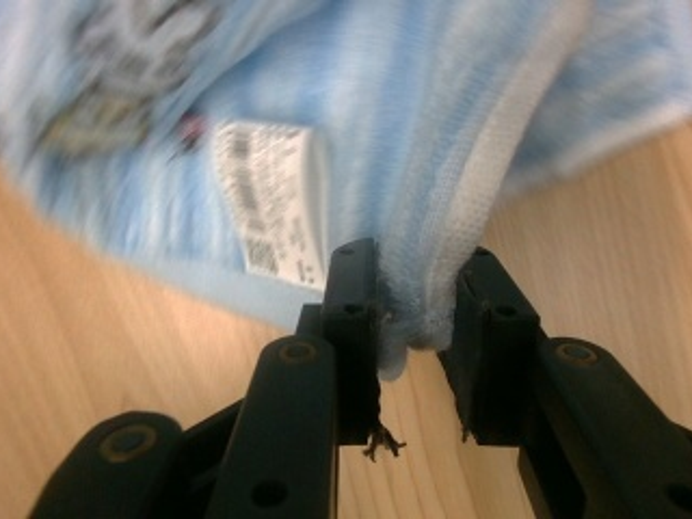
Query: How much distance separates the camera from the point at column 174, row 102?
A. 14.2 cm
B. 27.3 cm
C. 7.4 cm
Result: A
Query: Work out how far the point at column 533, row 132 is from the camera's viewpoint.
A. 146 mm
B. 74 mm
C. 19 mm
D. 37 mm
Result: A
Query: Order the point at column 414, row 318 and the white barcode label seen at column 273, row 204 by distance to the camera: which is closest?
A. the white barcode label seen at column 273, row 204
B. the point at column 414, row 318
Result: B
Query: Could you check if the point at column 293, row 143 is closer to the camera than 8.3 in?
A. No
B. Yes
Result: B
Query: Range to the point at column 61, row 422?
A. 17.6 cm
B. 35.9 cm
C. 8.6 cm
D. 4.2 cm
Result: A
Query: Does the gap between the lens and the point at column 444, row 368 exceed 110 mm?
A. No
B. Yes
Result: B
